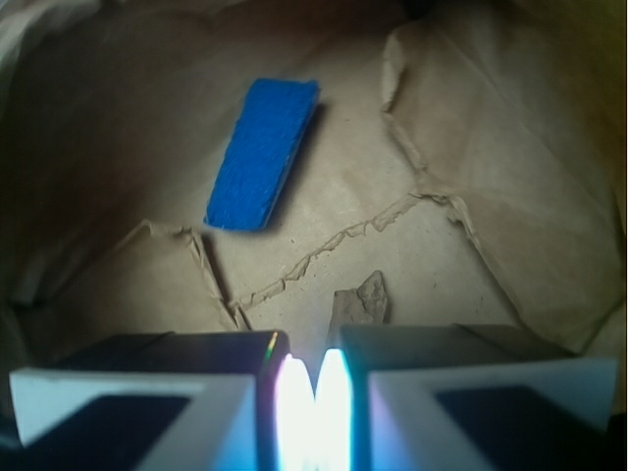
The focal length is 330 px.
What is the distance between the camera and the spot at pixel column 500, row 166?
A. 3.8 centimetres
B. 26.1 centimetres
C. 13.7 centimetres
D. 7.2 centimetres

C.

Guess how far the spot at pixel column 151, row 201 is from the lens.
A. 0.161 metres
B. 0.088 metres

A.

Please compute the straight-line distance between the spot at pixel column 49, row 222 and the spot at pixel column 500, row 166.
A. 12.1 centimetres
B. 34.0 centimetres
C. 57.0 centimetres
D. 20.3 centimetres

D.

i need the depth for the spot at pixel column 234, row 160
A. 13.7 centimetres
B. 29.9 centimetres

A.

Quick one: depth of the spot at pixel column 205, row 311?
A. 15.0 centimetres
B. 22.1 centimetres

A.

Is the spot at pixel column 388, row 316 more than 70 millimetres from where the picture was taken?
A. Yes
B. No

A.

